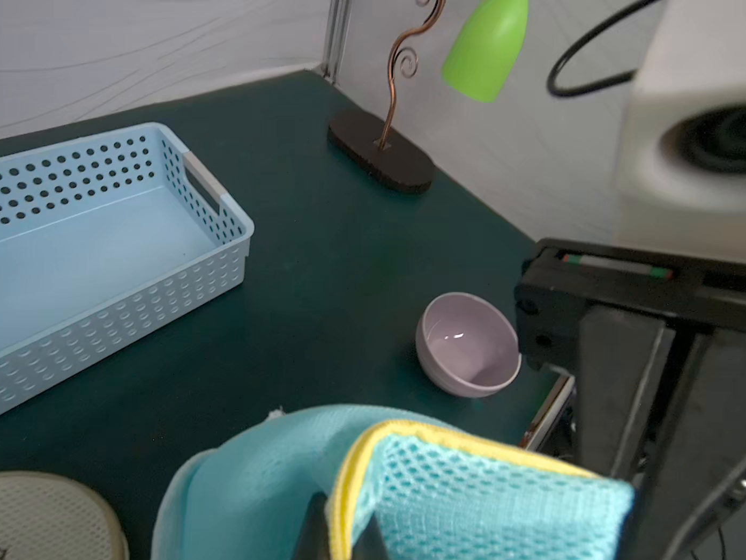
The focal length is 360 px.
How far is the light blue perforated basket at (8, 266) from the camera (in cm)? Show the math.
Physical span ≈ 22.5 cm
Edge pixels: (19, 153), (74, 373)
Span in the image = √((74 − 19)² + (373 − 153)²) = 227 px
Depth = focal length × physical span / span in the image = 360 × 22.5 / 227 = 35.7 cm
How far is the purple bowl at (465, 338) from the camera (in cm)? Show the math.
Physical span ≈ 11.3 cm
Edge pixels: (444, 390), (491, 305)
Span in the image = √((491 − 444)² + (390 − 305)²) = 97 px
Depth = focal length × physical span / span in the image = 360 × 11.3 / 97 = 41.9 cm
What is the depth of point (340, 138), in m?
0.619
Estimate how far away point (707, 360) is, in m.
0.100
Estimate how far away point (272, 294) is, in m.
0.445
